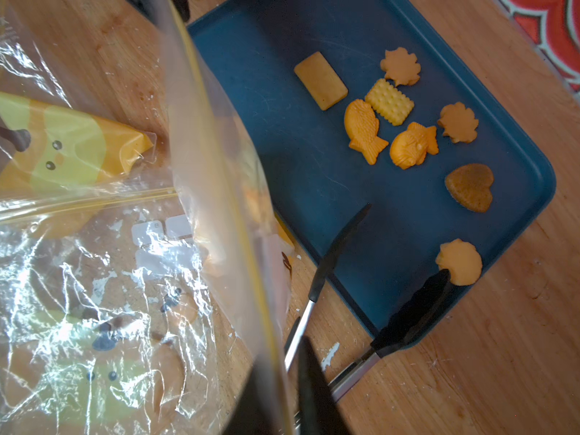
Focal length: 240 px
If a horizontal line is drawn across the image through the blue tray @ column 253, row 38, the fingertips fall below it.
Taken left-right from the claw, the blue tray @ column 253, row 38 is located 1.6 in left.
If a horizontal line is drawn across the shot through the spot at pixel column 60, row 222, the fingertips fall below it.
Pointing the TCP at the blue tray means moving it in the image up.
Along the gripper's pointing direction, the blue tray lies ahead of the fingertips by 10.5 in.
